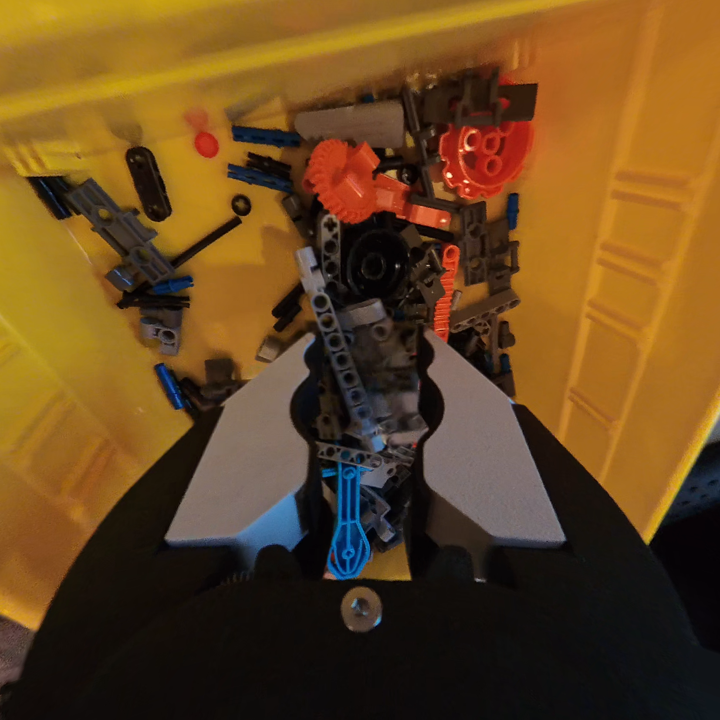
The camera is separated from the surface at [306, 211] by 145 mm.
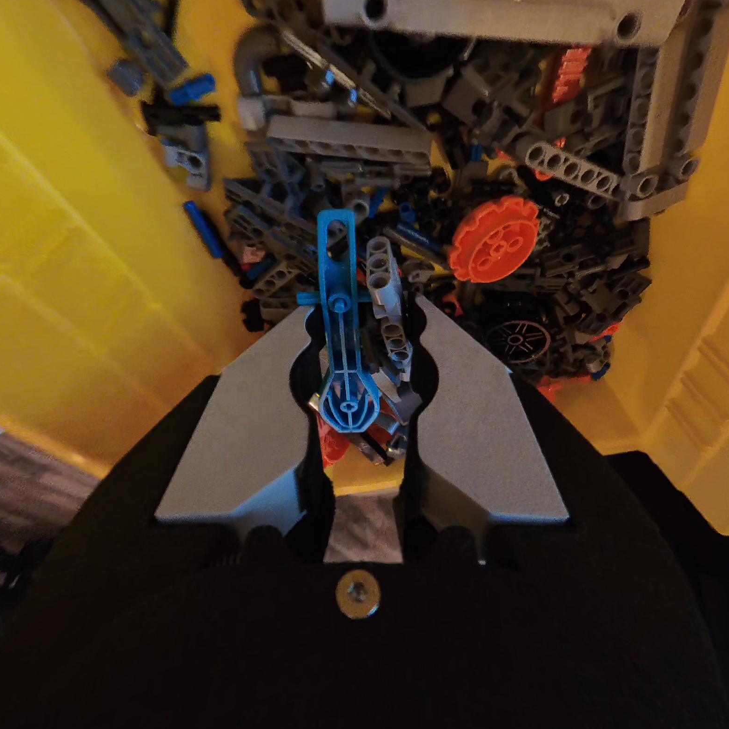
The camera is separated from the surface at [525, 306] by 173 mm.
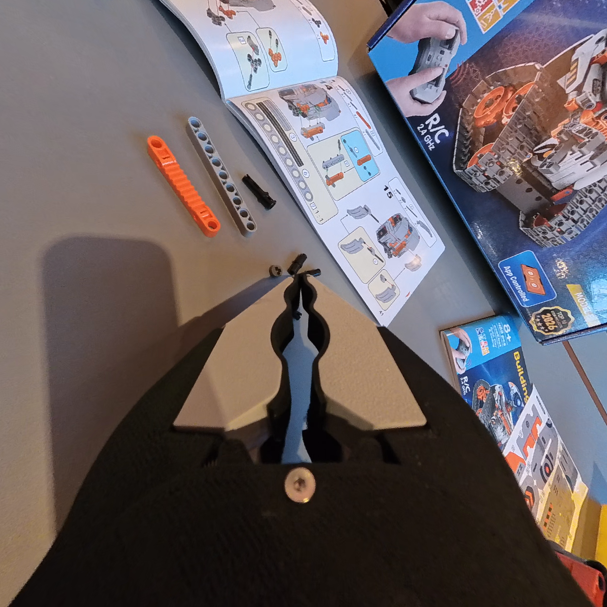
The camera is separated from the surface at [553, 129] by 195 mm.
